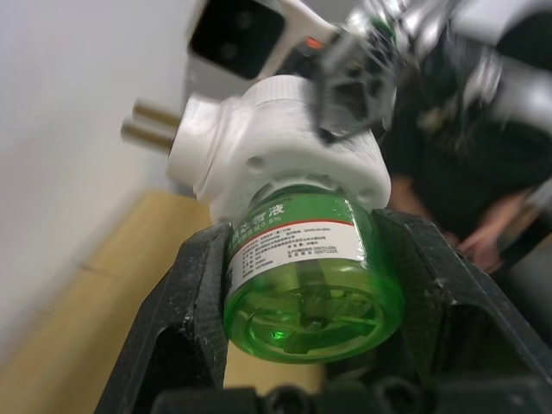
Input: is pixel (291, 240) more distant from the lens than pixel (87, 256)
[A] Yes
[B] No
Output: [B] No
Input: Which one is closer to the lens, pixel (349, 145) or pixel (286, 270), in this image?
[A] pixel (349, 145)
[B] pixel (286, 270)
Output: [B] pixel (286, 270)
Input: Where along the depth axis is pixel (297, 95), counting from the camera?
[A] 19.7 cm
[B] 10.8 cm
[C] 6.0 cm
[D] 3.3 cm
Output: [B] 10.8 cm
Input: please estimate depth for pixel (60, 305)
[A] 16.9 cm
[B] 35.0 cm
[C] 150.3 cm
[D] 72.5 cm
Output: [B] 35.0 cm
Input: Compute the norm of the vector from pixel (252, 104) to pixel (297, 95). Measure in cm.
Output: 1.5 cm
